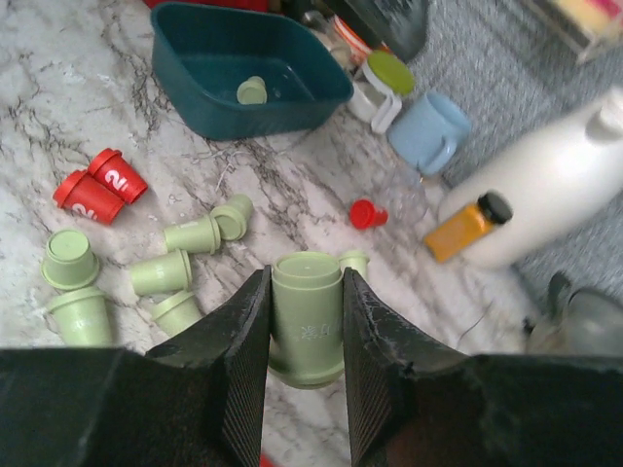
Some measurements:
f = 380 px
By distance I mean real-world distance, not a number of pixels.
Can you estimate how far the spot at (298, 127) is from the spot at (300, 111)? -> ~44 mm.
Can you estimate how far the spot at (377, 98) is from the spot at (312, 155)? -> ~155 mm.
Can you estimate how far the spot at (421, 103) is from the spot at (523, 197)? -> ~200 mm.
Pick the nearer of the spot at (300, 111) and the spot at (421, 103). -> The spot at (300, 111).
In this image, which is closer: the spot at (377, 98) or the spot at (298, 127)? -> The spot at (298, 127).
